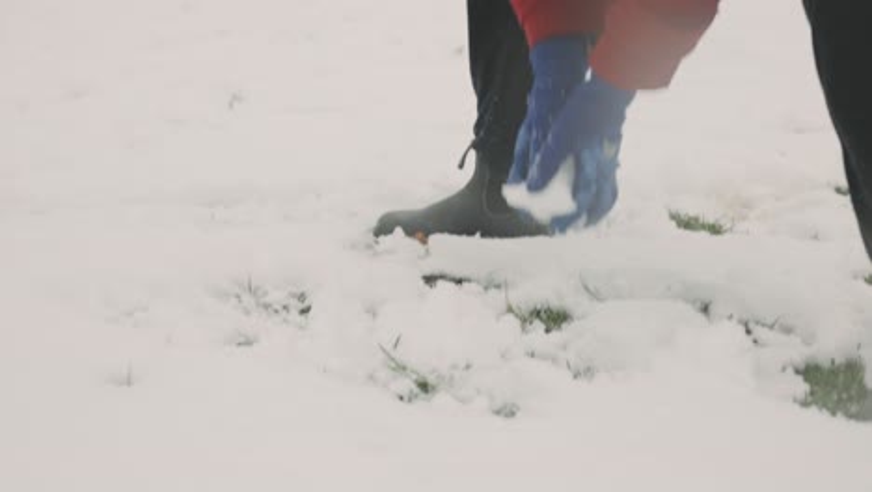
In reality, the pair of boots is 11 centimetres wide.
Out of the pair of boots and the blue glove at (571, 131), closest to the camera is the blue glove.
